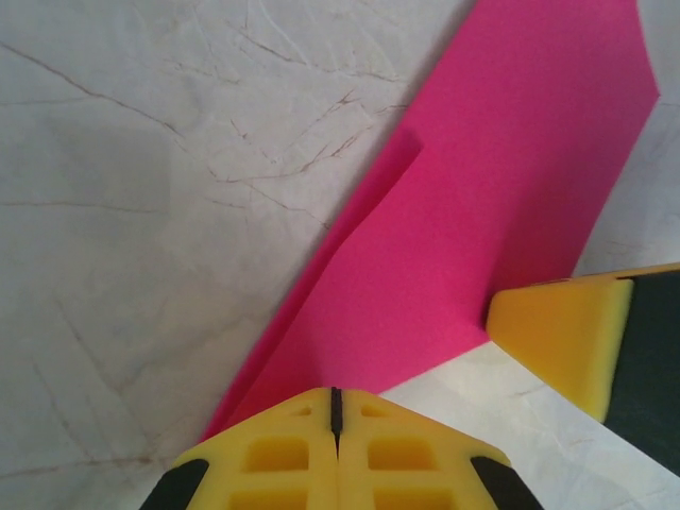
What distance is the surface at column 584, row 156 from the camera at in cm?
14.6

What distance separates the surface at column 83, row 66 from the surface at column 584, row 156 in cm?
15.1

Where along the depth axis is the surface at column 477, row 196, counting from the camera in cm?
12.2

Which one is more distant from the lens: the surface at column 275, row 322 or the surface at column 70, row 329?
surface at column 275, row 322

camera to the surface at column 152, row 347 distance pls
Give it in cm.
8.3

